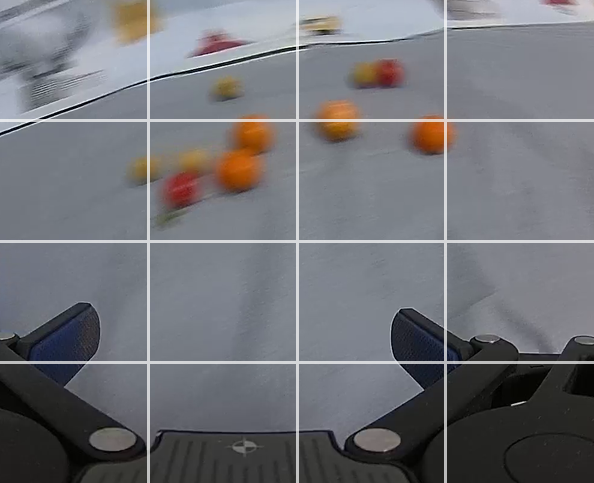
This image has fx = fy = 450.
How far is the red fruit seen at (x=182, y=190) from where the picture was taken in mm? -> 377
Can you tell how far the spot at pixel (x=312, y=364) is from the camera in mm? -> 287
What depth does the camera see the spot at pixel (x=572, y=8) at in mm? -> 617
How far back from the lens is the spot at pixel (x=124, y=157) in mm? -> 427
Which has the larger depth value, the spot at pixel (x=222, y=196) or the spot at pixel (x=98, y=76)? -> spot at pixel (x=98, y=76)
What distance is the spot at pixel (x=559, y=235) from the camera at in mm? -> 334
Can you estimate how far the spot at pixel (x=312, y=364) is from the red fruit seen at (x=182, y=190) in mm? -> 189
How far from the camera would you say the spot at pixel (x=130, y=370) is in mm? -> 285
